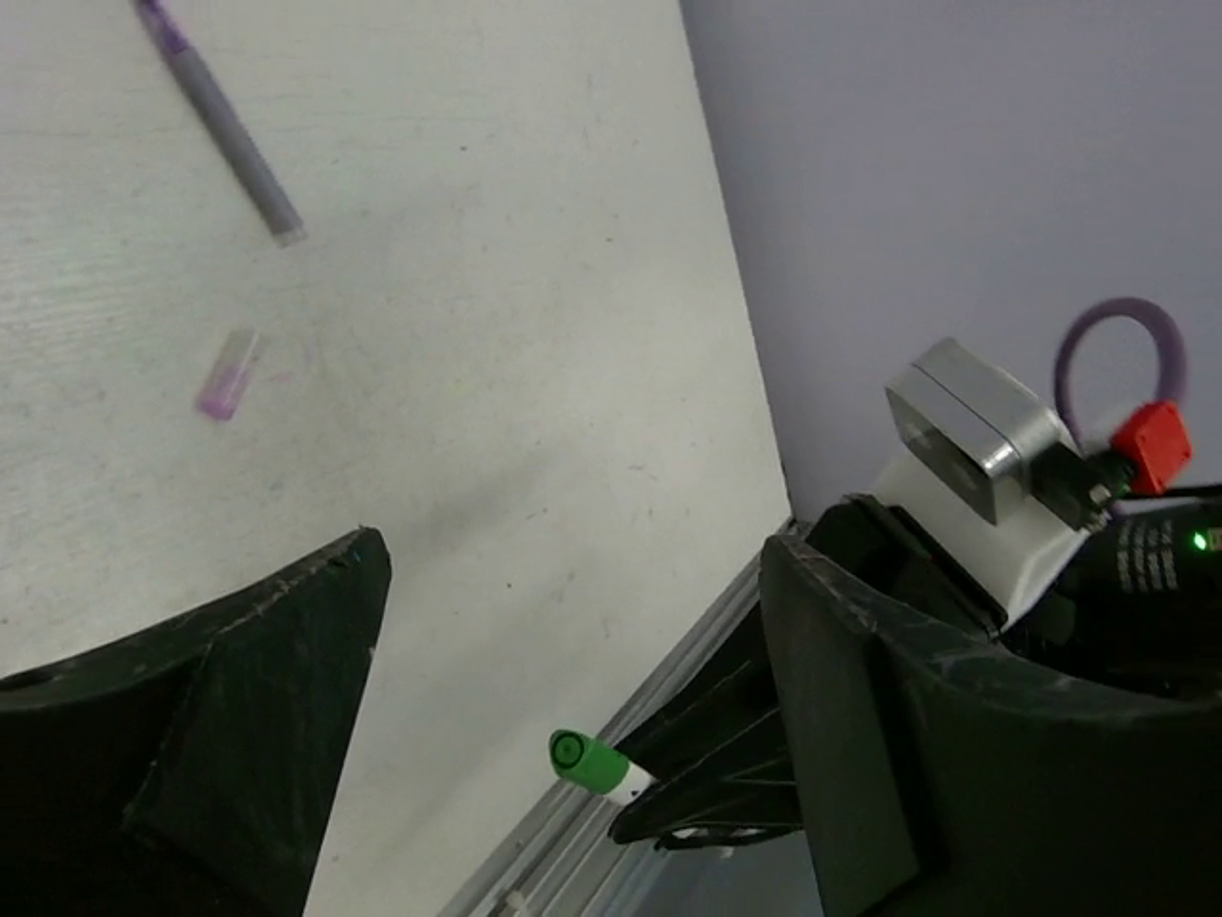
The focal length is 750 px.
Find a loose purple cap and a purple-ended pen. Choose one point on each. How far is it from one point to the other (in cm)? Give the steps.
Loose purple cap: pixel (228, 373), depth: about 30.8 cm
Purple-ended pen: pixel (222, 121), depth: about 30.4 cm
Gap in the image plane: about 10.3 cm
Depth gap = 30.8 - 30.4 = 0.4 cm
Total distance = sqrt(gap in the image plane^2 + depth gap^2) = sqrt(10.3^2 + 0.4^2) = 10.3 cm
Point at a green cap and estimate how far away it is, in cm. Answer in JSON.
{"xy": [587, 763], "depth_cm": 19.4}
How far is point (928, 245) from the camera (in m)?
0.647
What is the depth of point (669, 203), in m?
0.597
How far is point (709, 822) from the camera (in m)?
0.242
